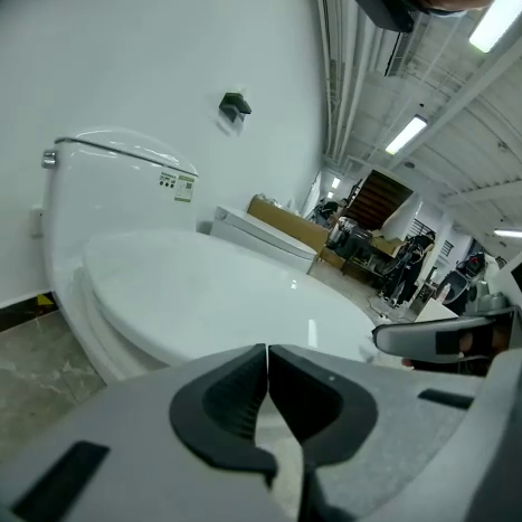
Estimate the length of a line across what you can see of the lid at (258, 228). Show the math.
True size ≈ 63.4 cm
Endpoints: (217, 209), (314, 254)
Size in the image = √((314 − 217)² + (254 − 209)²) = 107 px
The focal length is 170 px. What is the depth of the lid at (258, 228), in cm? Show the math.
Distance = focal length × true size ÷ size in the image = 170 × 63.4 ÷ 107 = 100.7 cm
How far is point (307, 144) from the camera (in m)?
2.348
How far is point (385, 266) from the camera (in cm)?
352.0
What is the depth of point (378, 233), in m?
4.029
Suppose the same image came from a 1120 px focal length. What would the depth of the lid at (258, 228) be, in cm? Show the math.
Distance = focal length × true size ÷ size in the image = 1120 × 63.4 ÷ 107 = 663.6 cm
